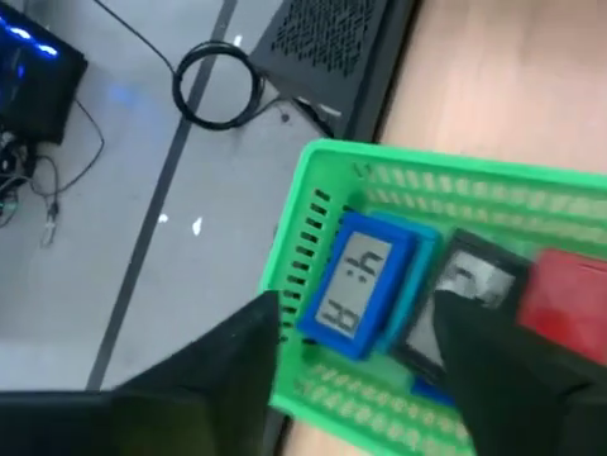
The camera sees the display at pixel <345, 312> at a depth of 18.3 centimetres.
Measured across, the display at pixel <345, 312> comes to 3.4 centimetres.
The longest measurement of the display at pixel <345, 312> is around 6.1 centimetres.
